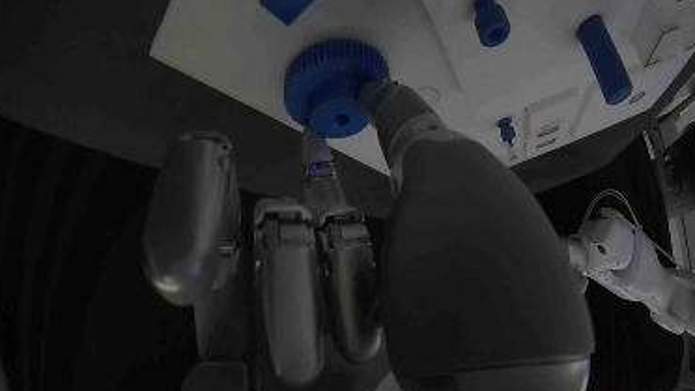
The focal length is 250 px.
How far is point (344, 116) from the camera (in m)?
0.13
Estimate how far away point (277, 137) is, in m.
0.18
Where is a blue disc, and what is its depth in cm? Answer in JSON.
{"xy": [324, 83], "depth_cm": 11.5}
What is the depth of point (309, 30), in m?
0.10
